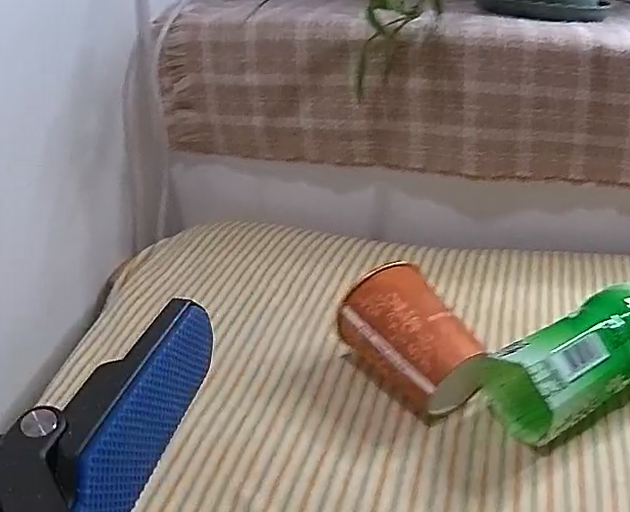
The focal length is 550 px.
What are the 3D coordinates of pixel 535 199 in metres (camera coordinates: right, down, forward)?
(0.200, -0.049, 0.472)

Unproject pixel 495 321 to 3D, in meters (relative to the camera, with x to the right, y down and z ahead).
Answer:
(0.133, 0.052, 0.398)

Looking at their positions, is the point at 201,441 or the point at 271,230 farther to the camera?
the point at 271,230

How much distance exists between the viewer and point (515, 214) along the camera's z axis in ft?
1.592

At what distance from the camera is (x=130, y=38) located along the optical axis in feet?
1.577

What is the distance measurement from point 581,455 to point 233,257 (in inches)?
12.99

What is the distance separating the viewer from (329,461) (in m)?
0.305

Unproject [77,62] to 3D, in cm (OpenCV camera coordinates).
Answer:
(-21.0, -15.1, 41.9)

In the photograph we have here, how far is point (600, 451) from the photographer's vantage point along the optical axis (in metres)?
0.284

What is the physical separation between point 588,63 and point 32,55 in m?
0.449

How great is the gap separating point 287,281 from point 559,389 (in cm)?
25.1

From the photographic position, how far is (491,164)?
0.460 m

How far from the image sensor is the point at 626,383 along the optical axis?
0.291 m

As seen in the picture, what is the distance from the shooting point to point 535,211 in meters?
0.478

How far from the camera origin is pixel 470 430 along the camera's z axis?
0.314m

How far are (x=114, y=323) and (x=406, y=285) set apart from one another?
235 mm

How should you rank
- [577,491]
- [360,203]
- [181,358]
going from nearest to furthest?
[181,358] < [577,491] < [360,203]

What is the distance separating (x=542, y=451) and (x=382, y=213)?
0.948 ft

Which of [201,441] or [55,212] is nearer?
[201,441]

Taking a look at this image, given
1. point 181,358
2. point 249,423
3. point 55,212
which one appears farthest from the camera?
point 55,212

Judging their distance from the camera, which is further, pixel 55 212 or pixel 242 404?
pixel 55 212

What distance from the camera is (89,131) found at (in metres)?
0.457

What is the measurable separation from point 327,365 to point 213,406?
0.083 meters
